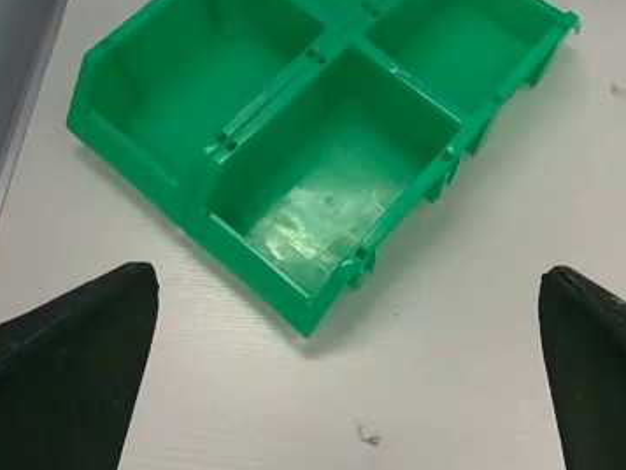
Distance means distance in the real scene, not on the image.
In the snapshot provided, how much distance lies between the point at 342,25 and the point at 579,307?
1.311 ft

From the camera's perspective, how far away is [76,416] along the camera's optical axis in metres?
0.114

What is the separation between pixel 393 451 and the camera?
0.461 metres

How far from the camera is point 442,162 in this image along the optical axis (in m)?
0.445

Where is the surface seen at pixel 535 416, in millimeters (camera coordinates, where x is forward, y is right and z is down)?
(467, 154, 125)

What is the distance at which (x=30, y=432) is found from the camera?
0.330ft

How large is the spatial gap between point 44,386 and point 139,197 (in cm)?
43.6

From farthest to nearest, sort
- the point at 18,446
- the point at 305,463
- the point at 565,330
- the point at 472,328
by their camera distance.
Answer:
the point at 472,328
the point at 305,463
the point at 565,330
the point at 18,446

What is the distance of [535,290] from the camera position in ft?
1.639

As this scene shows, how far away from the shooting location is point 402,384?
0.477 meters

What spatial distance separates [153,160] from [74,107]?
0.074 metres

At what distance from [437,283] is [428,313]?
0.024 meters

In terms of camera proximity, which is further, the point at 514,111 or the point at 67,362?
the point at 514,111

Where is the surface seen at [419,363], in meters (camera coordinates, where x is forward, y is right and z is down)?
(0.481, 0.076, 0.090)

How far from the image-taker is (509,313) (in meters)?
0.494

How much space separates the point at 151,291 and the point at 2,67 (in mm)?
520

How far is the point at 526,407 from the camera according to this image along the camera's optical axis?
0.470 meters

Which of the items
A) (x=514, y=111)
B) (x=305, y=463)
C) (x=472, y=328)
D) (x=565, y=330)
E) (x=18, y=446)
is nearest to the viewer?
(x=18, y=446)

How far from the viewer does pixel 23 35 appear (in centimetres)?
62.1

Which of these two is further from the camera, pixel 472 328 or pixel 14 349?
pixel 472 328

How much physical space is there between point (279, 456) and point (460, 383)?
132 mm

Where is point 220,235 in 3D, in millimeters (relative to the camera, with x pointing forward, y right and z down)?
(471, -62, 0)

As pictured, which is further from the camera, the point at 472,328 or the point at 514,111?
the point at 514,111
